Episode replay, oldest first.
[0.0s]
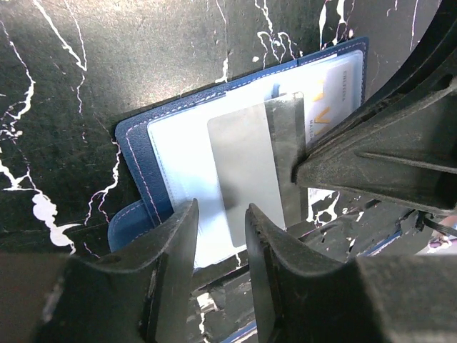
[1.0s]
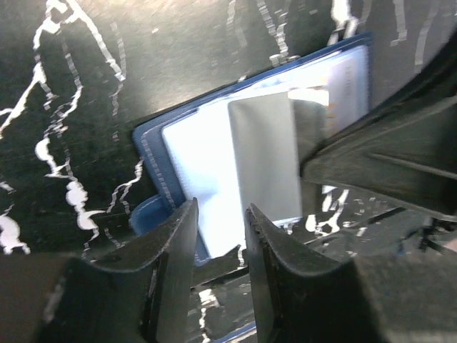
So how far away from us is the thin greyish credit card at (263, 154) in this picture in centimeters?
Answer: 16cm.
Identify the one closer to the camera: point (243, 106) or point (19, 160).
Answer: Point (19, 160).
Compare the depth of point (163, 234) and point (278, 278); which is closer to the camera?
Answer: Point (278, 278).
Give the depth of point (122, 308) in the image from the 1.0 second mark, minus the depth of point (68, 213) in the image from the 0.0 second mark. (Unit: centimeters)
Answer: -7cm.
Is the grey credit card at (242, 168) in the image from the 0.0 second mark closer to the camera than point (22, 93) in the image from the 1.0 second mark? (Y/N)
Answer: N.
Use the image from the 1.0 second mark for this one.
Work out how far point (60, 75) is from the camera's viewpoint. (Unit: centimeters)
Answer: 12cm.
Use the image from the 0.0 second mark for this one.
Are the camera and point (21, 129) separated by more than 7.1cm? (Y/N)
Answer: Y.
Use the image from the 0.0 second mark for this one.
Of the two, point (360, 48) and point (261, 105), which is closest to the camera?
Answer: Point (261, 105).
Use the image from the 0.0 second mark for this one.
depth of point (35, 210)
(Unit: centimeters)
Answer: 12cm.
